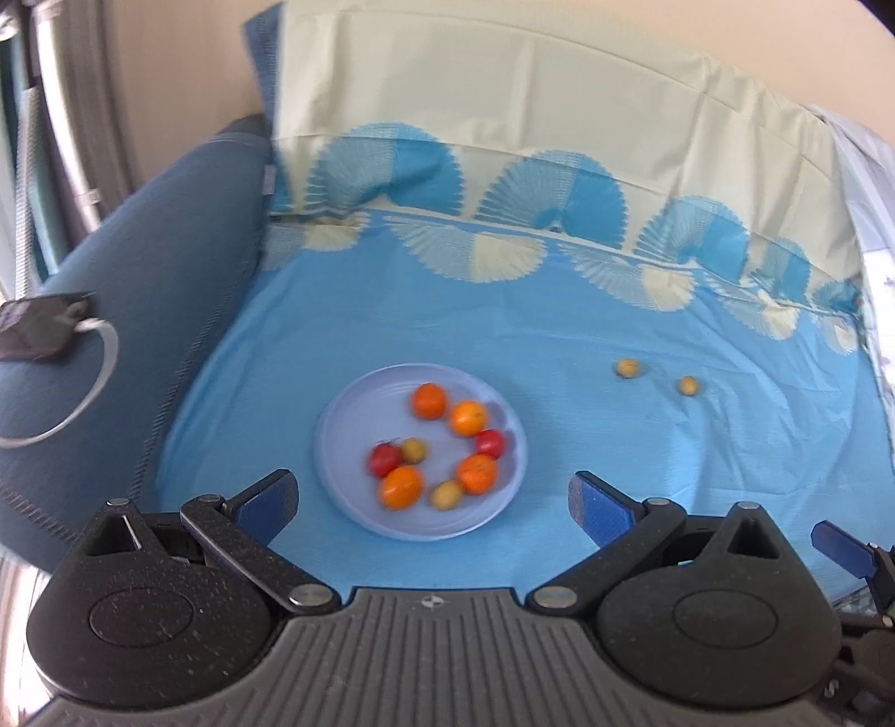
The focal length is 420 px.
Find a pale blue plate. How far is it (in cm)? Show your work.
Location: (371, 412)
Edges: (315, 452), (527, 452)
Span in the image = 527 − 315 = 212 px
Actual span ≈ 20.0 cm
Depth = focal length × actual span / span in the image = 420 × 20.0 / 212 = 39.6 cm
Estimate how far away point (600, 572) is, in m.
0.066
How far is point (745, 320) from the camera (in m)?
0.610
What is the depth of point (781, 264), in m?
0.661
